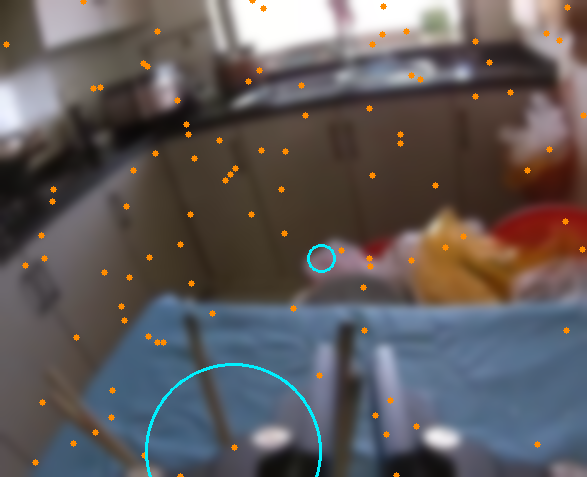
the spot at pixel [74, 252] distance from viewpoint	3.8 feet
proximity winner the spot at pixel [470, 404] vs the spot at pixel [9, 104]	the spot at pixel [470, 404]
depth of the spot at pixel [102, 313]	4.1 feet
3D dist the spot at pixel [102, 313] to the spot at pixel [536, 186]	4.5 feet
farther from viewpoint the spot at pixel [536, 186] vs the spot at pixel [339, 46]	the spot at pixel [339, 46]
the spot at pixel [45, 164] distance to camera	5.2 feet
